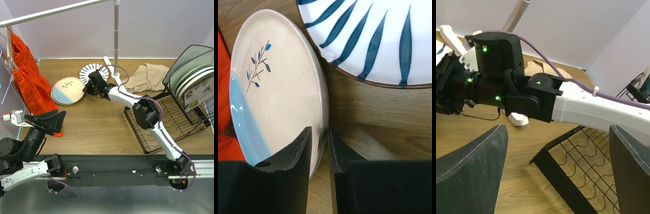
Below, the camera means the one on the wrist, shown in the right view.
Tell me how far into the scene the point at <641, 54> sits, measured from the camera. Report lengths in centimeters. 101.0 centimeters
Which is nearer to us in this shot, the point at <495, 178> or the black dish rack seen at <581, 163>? the point at <495, 178>
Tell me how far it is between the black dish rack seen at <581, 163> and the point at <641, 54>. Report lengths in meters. 0.568 meters
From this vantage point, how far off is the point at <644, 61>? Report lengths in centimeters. 99.9 centimeters
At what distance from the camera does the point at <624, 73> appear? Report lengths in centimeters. 105.9 centimeters
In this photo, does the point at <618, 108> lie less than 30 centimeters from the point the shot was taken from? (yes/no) no
